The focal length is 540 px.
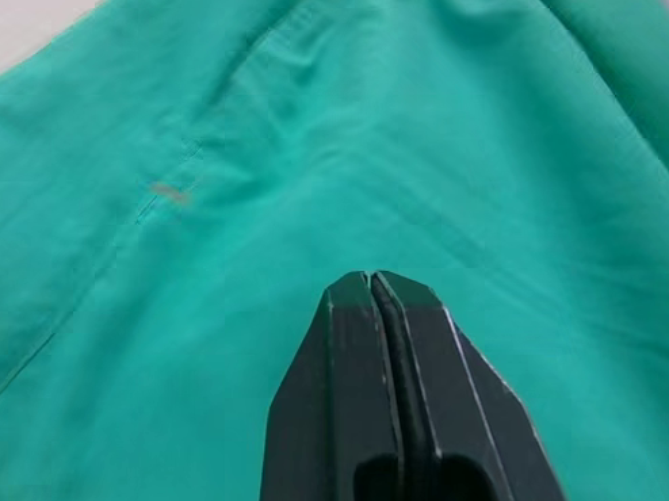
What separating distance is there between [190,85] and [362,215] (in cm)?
5.6

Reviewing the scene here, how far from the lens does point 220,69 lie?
0.14 meters

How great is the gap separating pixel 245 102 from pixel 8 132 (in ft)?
0.18

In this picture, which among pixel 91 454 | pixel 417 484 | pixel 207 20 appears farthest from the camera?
pixel 207 20

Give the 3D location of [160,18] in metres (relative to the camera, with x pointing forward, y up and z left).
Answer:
(0.133, 0.059, 0.045)

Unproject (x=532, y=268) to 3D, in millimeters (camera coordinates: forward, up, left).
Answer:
(125, -4, -46)

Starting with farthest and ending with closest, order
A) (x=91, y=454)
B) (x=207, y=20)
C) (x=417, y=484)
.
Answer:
(x=207, y=20), (x=91, y=454), (x=417, y=484)

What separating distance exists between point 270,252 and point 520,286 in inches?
2.24

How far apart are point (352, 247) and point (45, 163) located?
68 mm

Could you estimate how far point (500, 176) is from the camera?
0.447ft

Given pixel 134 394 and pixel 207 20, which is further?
pixel 207 20

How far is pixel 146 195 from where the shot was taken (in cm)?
11.7

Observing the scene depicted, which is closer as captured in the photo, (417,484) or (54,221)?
(417,484)

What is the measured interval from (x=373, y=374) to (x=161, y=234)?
0.07m

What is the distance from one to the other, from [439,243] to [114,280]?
7.1cm

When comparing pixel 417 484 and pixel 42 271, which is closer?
pixel 417 484

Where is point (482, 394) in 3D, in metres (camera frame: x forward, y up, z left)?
(0.065, -0.017, -0.018)

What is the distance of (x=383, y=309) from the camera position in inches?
3.06

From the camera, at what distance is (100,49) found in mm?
124

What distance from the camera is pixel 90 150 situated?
0.380ft

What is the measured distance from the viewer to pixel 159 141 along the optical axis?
0.12 meters

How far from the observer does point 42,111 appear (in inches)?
4.46

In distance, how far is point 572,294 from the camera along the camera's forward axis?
4.85 inches
